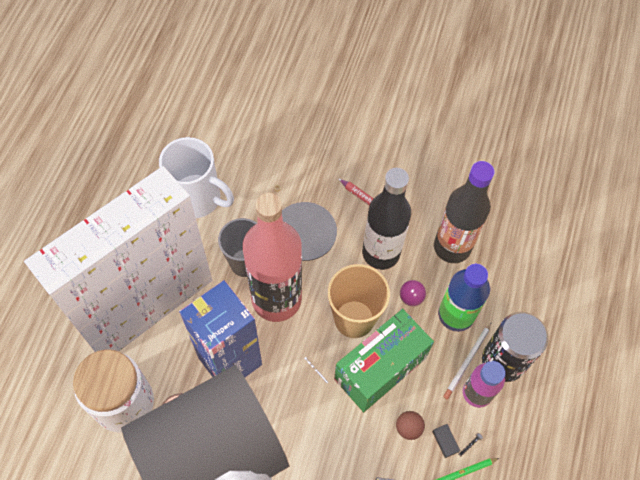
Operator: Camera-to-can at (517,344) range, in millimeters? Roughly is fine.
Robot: 1049mm.
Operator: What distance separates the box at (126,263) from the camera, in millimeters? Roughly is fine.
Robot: 981mm.
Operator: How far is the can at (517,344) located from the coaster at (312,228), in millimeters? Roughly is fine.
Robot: 370mm.
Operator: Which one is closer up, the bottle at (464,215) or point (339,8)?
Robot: The bottle at (464,215).
